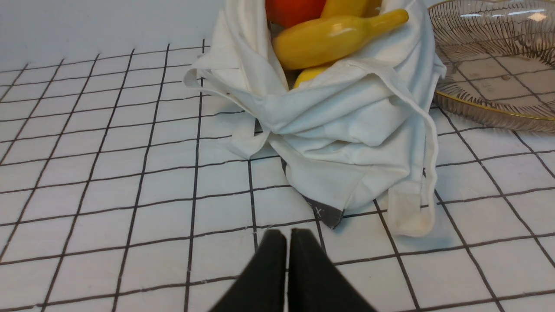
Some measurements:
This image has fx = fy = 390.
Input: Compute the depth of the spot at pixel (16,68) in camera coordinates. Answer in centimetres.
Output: 50.8
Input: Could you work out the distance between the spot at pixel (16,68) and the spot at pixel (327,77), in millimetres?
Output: 435
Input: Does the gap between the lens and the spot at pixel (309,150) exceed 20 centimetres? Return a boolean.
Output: True
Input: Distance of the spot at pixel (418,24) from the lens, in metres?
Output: 0.314
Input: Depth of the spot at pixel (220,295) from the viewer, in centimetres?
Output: 25.3
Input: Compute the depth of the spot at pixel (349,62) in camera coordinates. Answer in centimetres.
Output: 30.1
